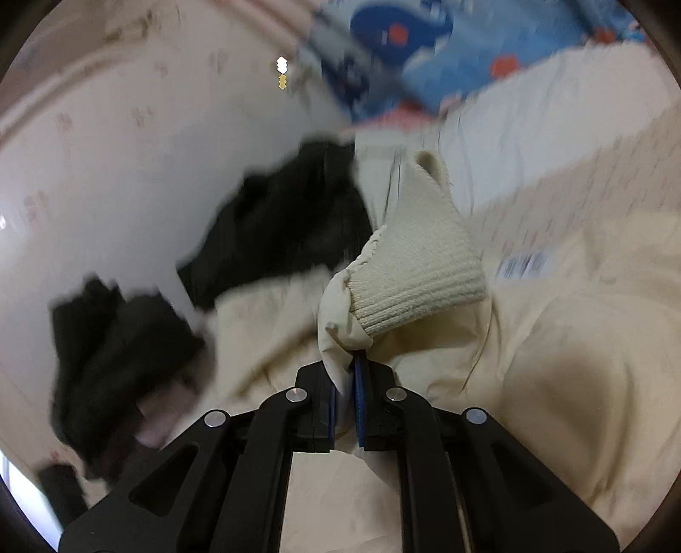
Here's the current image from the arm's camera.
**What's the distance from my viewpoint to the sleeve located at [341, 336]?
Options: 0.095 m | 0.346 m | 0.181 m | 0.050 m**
0.095 m

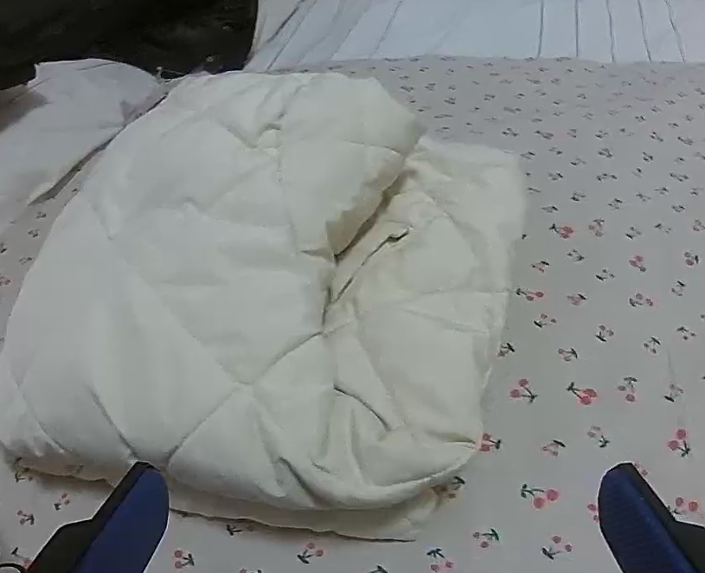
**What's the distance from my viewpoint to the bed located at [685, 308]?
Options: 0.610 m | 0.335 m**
0.335 m

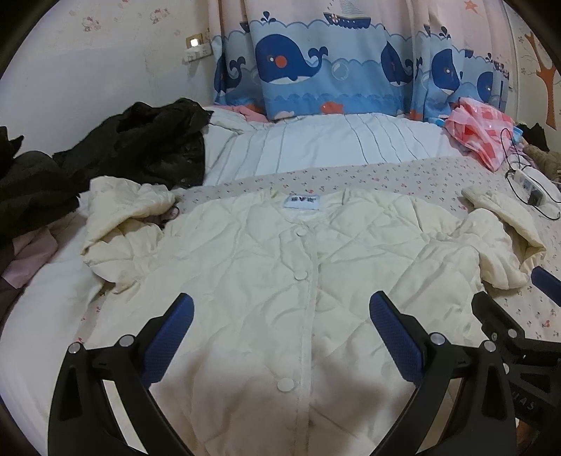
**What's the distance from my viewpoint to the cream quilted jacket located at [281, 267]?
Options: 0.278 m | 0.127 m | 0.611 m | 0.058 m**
0.278 m

